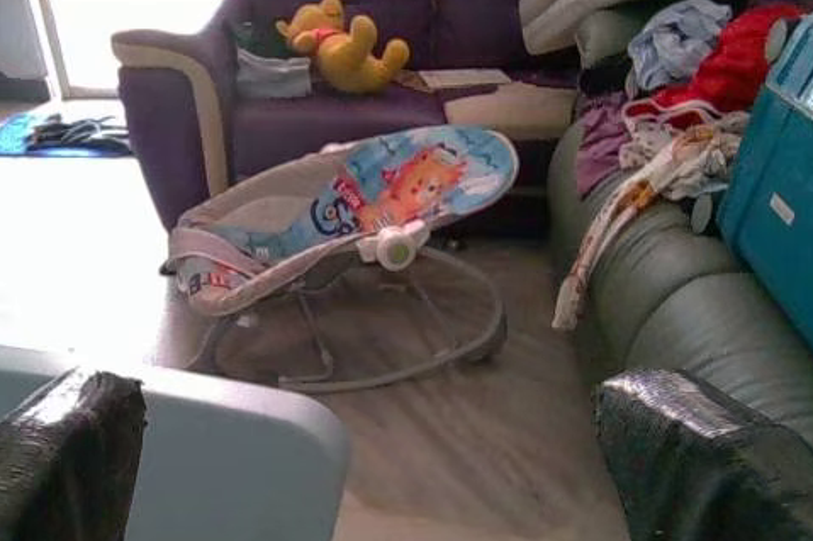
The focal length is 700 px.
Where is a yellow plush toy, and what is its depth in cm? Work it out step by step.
Pixel: (316, 33)
Opposite edges: (295, 13), (390, 78)
Size in the image = √((390 − 295)² + (78 − 13)²) = 115 px
Real size ≈ 28.0 cm
Distance from the camera = focal length × real size ÷ size in the image = 700 × 28.0 ÷ 115 = 170.4 cm
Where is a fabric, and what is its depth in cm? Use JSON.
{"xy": [667, 50], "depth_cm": 108.0}
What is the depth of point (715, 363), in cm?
72.9
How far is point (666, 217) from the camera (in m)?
0.920
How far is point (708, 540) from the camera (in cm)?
7.6
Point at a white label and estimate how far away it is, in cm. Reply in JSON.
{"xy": [784, 211], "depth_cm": 71.5}
